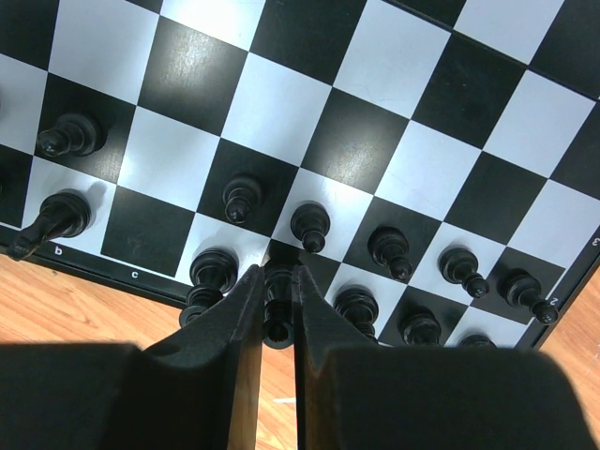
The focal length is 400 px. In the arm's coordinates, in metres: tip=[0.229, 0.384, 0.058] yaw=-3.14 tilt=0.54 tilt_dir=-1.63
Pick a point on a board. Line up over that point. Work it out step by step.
Board: pixel (477, 122)
Going straight down, the gripper lands at: (280, 255)
Gap right in the picture ≈ 0.075 m
Gap up in the picture ≈ 0.054 m
Picture right, in the arm's axes = (cos(yaw), sin(yaw)) = (cos(-3.14), sin(-3.14)) = (-1.000, -0.002)
Picture up, in the arm's axes = (-sin(yaw), cos(yaw)) = (0.002, -1.000)
Move = gap right · picture right + gap up · picture up = 0.075 · (-1.000, -0.002) + 0.054 · (0.002, -1.000) = (-0.075, -0.054) m
Target = tip + move = (0.229, 0.384) + (-0.075, -0.054) = (0.154, 0.330) m
Length of the move = √((-0.075)² + (-0.054)²) = 0.092 m
Lined up before moving (within 0.02 m)? 0.092 ≥ 0.02, so no
